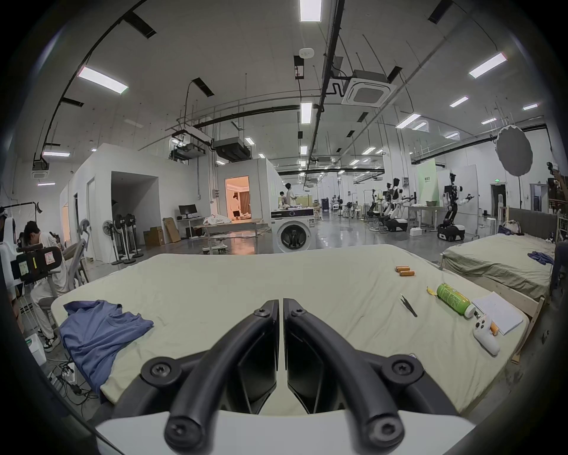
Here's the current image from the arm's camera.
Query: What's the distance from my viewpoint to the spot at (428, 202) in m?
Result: Around 3.61 meters.
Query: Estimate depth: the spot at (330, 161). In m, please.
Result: Around 7.98 meters.
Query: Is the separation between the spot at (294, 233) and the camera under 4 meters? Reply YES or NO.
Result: YES.
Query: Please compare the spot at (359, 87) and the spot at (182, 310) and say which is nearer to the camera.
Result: The spot at (182, 310).
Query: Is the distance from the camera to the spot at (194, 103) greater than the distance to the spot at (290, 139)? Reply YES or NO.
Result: NO.
